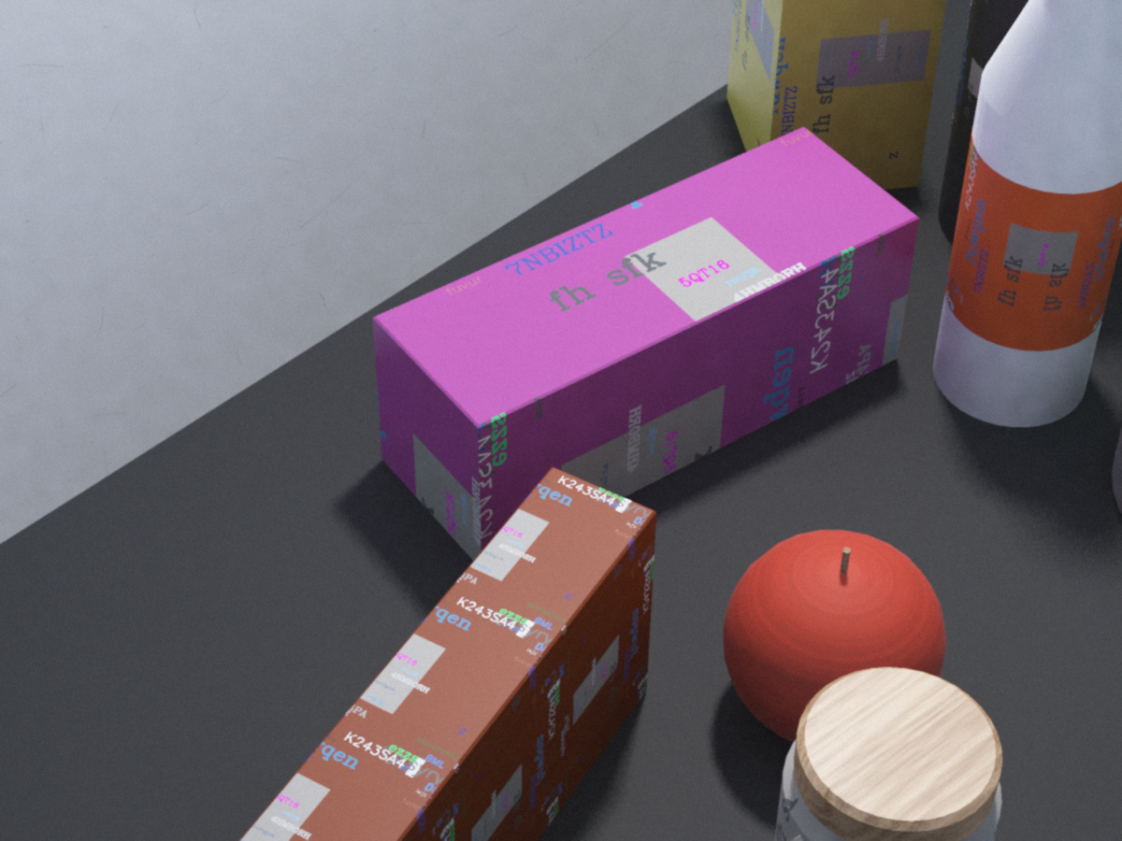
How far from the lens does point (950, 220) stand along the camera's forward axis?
950 millimetres

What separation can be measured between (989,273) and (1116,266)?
13.5 cm

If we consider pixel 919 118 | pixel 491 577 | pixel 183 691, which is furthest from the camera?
pixel 919 118

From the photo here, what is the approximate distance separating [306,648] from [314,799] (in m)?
0.161

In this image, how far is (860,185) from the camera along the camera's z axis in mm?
865

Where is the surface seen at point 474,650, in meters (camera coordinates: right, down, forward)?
(-0.026, 0.069, 0.676)

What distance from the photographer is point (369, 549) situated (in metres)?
0.828

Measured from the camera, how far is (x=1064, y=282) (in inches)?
32.49

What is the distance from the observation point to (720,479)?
855mm

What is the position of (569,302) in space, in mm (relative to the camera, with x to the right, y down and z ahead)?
(3, -42, 816)

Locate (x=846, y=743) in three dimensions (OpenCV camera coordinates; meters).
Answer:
(0.077, 0.087, 0.613)

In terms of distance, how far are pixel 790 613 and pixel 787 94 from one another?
28.6 cm

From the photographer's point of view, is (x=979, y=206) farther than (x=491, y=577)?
Yes

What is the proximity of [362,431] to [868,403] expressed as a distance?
197 millimetres

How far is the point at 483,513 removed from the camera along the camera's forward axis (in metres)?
0.801

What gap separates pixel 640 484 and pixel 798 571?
4.97 inches

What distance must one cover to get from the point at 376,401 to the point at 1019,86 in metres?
0.273

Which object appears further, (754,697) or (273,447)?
(273,447)

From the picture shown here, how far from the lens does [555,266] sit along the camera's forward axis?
0.830 metres

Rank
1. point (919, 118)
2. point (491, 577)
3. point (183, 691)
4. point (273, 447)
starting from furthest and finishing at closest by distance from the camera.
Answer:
point (919, 118) > point (273, 447) > point (183, 691) > point (491, 577)

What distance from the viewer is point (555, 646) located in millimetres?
682

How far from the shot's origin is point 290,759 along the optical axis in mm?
760

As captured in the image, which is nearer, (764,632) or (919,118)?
(764,632)
